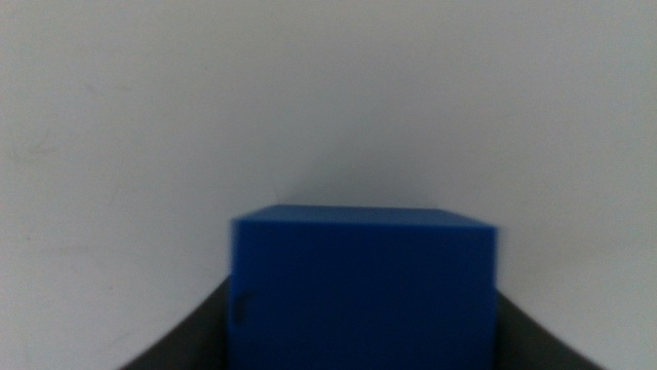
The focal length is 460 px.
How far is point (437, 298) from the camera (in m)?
0.090
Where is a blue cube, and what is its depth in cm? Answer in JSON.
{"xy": [363, 282], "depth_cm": 9.1}
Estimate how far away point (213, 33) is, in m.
0.139
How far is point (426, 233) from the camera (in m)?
0.091
